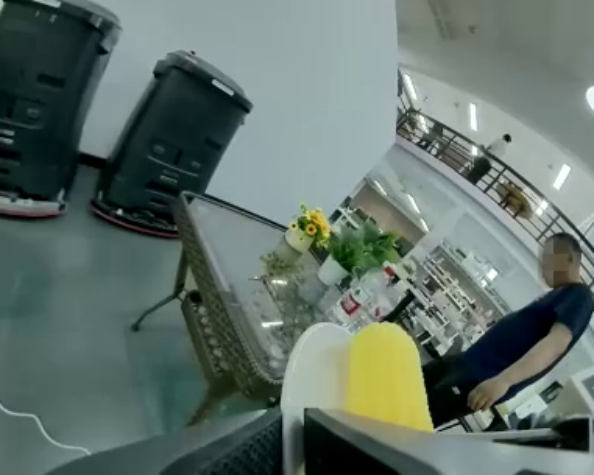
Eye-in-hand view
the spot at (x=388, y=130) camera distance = 3.20 metres
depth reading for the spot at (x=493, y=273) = 3.73 metres
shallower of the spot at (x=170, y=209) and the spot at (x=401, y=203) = The spot at (x=170, y=209)
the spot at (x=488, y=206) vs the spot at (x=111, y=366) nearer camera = The spot at (x=111, y=366)
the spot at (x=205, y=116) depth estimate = 1.24 metres
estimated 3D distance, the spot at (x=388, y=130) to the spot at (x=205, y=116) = 2.76 metres
